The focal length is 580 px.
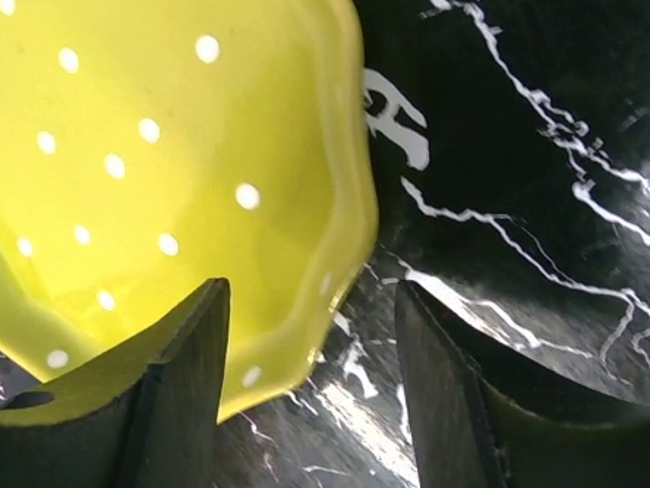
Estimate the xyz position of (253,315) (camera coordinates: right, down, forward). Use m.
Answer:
(-0.023, 0.023, 0.184)

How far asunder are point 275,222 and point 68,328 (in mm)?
107

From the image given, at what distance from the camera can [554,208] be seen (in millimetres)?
144

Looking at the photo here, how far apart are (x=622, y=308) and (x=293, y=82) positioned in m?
0.103

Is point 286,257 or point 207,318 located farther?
point 286,257

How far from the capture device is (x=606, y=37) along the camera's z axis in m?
0.128

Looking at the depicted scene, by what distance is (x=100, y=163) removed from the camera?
0.191 metres

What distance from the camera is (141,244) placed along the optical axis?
0.194 metres

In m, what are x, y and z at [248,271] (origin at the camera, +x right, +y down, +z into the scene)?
(-0.024, 0.009, 0.179)

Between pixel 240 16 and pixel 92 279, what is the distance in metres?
0.113

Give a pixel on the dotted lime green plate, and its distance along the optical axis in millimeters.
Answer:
(123, 112), 180 millimeters

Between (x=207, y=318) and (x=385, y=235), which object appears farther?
(x=385, y=235)

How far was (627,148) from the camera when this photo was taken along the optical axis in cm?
13.3

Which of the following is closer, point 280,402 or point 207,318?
point 207,318

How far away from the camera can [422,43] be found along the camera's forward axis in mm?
144

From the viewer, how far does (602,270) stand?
0.473ft

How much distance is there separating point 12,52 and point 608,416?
8.10 inches

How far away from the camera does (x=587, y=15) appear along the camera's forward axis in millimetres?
128
